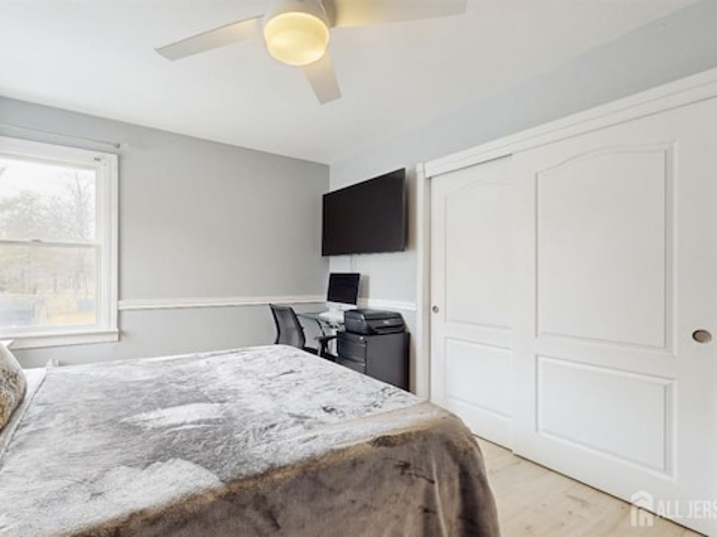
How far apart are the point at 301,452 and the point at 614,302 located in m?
2.03

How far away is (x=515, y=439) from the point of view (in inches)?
104

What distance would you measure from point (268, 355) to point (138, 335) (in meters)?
1.78

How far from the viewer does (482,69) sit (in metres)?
2.47

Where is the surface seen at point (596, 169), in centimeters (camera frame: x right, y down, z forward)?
(134, -57, 230)

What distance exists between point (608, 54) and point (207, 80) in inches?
95.3

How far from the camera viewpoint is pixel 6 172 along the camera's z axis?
2.48 metres

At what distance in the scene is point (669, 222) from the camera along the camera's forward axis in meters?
2.07

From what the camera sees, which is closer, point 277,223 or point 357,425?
point 357,425

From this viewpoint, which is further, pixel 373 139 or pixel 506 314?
pixel 373 139

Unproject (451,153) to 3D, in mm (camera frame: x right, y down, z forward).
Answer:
(716, -930, 3071)

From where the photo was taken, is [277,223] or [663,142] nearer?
[663,142]

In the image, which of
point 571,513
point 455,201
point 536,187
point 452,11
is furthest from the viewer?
point 455,201

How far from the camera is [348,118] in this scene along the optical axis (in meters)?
3.14

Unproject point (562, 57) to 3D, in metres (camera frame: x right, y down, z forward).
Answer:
(1.19, -1.27, 2.39)

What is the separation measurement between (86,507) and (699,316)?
99.5 inches

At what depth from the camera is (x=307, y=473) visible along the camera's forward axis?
917 millimetres

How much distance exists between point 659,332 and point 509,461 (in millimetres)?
1176

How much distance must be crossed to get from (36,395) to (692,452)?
294 centimetres

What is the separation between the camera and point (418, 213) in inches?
130

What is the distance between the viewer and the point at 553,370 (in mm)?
2471

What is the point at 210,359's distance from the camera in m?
1.91

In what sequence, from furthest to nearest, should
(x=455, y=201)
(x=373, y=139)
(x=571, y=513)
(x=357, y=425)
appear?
(x=373, y=139), (x=455, y=201), (x=571, y=513), (x=357, y=425)
